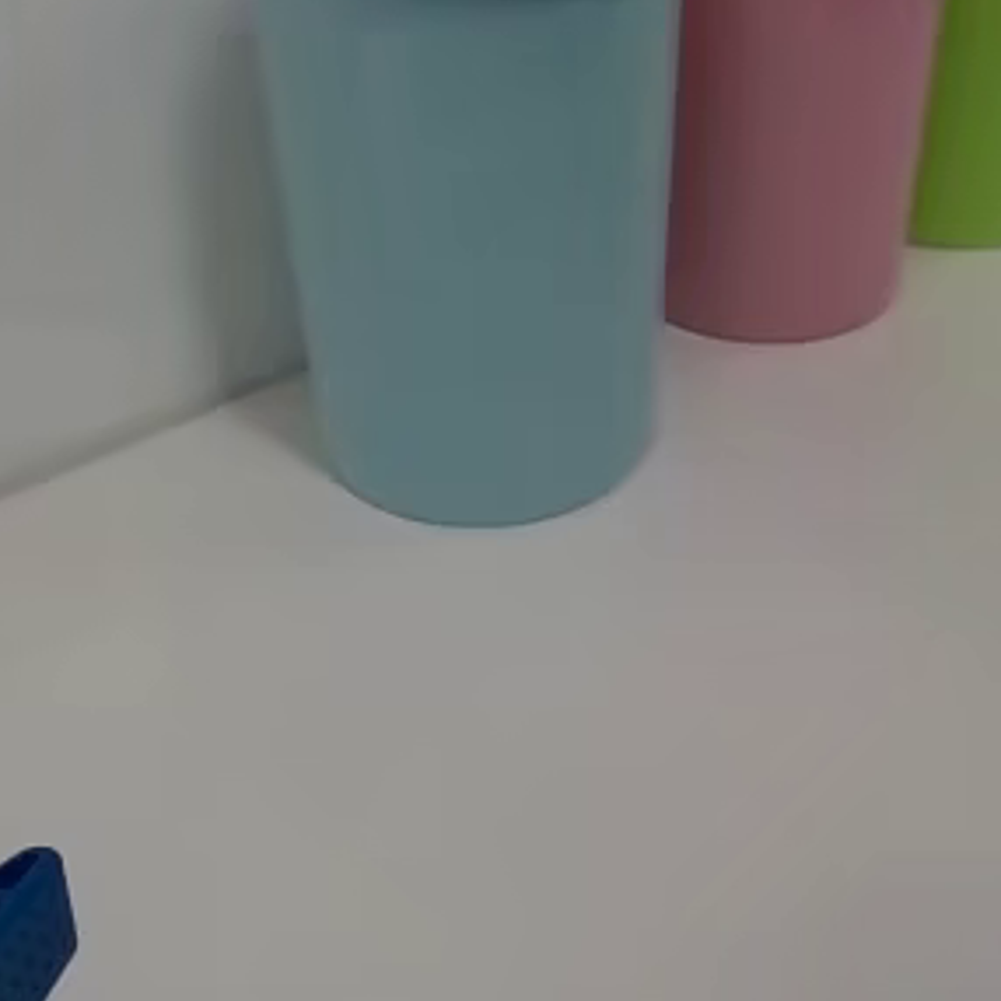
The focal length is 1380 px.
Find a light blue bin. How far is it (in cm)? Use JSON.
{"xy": [470, 138], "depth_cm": 46.7}
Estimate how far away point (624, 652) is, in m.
0.511
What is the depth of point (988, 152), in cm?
73.3
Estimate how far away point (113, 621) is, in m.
0.525
